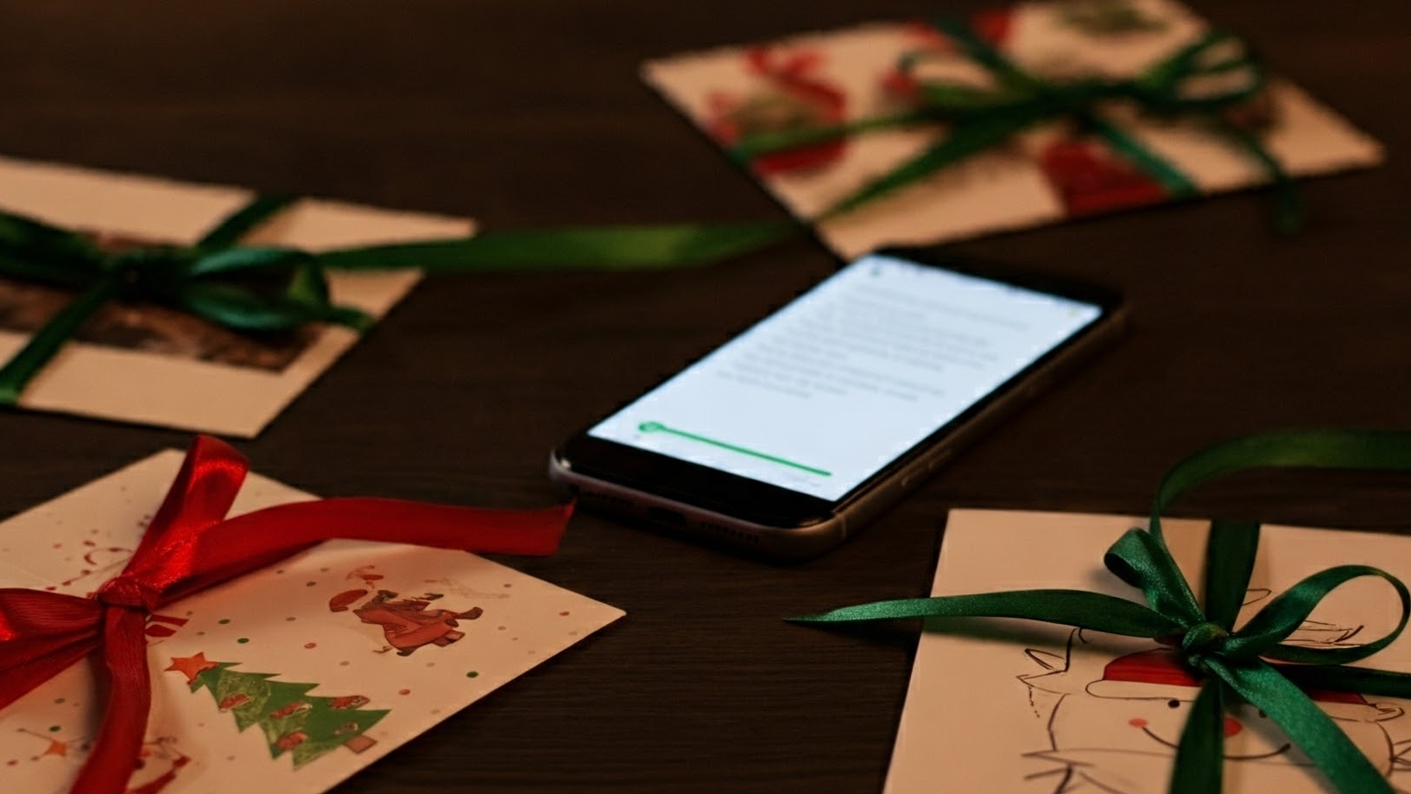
Can you tell whether the green satin ribbon @ [1057, 98] is broader than 20 millimetres? -> no
For this photo, is the christmas card @ [1030, 149] or the smartphone closer to the camera? -> the smartphone
Depth reading at the ribbon tail @ [569, 249]? -> 664 millimetres
What is the direct line distance between the christmas card @ [1030, 149] and the green satin ribbon @ [1057, 98]? -> 14 millimetres
For this image, determine the depth of the green satin ribbon @ [1057, 98]. -> 728 millimetres
